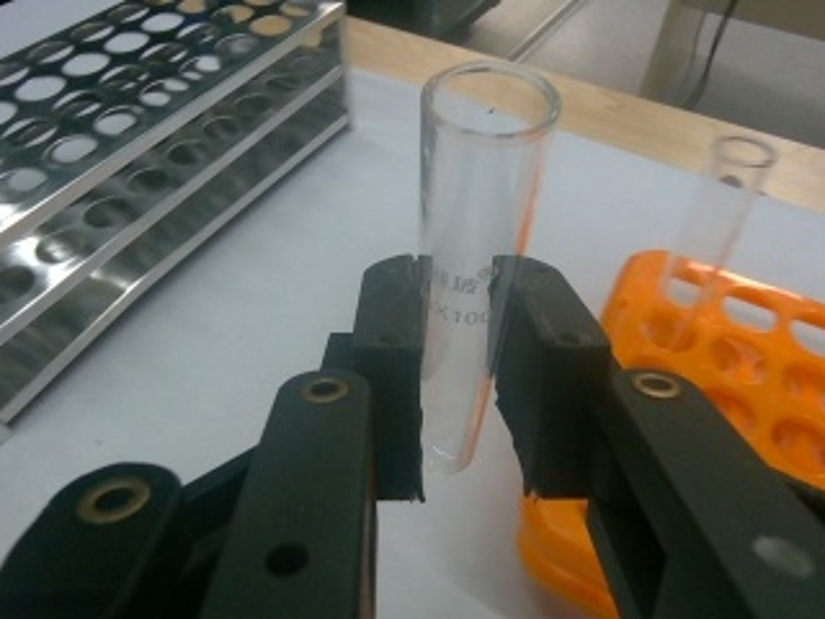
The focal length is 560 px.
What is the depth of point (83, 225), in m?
0.221
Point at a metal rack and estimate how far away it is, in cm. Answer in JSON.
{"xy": [65, 168], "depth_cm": 19.9}
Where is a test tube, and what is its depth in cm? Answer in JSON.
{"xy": [741, 156], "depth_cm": 13.8}
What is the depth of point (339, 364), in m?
0.085
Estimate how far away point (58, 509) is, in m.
0.056
